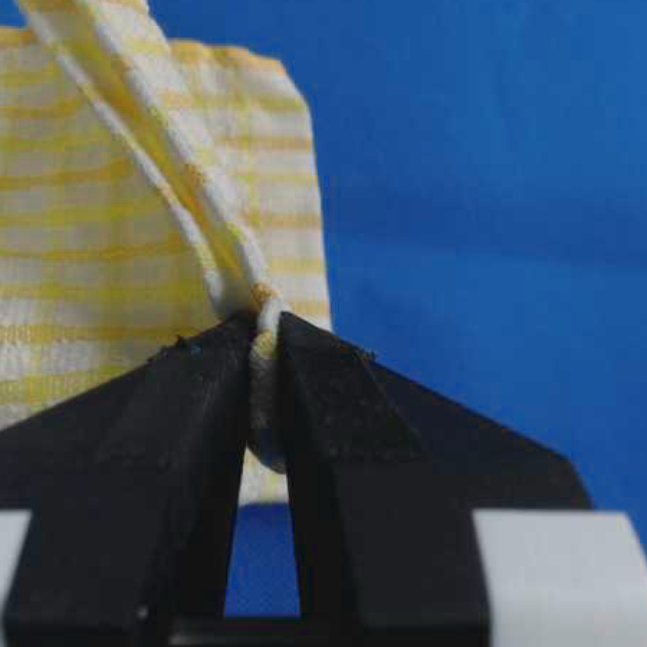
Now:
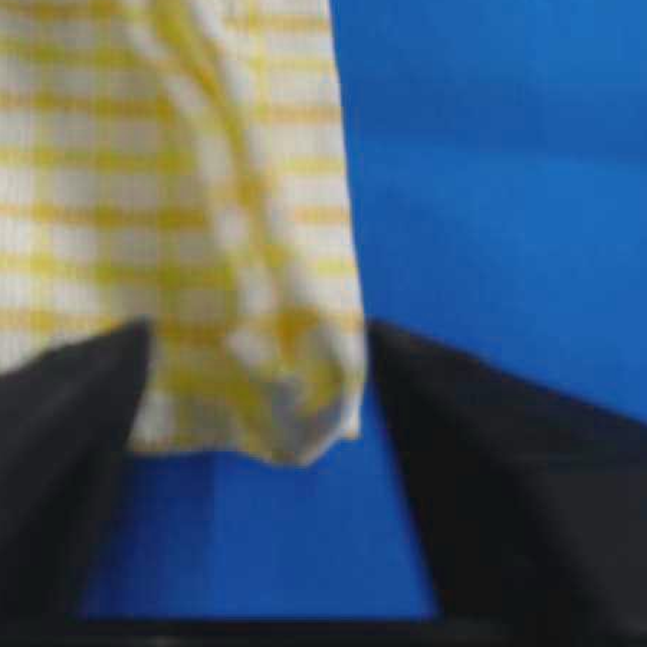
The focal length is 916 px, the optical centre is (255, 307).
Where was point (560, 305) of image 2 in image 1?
[509, 380]
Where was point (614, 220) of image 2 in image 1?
[558, 305]
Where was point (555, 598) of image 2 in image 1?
on the gripper
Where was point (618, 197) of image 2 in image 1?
[562, 284]
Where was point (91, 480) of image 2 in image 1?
on the gripper
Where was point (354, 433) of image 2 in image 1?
hidden
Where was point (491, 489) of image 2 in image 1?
on the gripper
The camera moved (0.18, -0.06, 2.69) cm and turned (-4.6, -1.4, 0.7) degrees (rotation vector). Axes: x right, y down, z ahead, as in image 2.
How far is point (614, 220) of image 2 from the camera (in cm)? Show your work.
Match in image 1: (558, 305)
Lens distortion: small
Corrected for the turn = (558, 305) rotated by (4.6, 1.4, -0.7) degrees = (584, 227)
Shift in x = 584 − 614 = -30 px
Pixels from centre = 584 − 255 = 329 px
Depth = (focal length × move right − pixels from centre × move ahead) ÷ shift = (916 × 0.18 − 329 × 2.69) ÷ (-30) = (164.88 − 885.01) ÷ (-30) = -720.13 ÷ (-30) = 24.0 cm
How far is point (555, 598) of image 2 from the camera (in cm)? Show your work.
Match in image 1: it moves with the camera, so can't triangulate
Depth ≈ 8.7 cm
